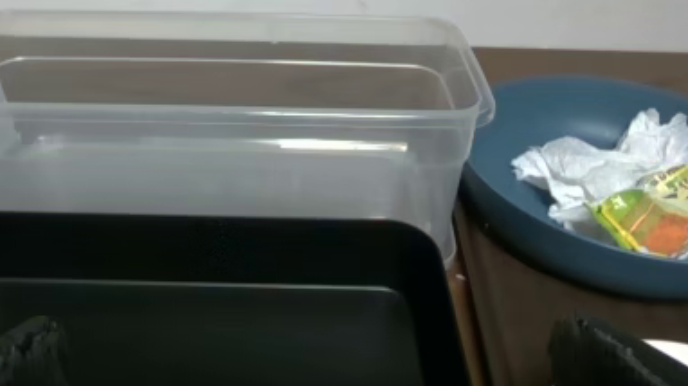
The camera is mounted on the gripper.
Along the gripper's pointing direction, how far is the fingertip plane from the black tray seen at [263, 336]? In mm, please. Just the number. 150
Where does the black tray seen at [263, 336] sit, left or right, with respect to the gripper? left
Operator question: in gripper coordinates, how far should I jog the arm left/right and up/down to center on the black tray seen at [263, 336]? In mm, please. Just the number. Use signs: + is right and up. (-21, -147)
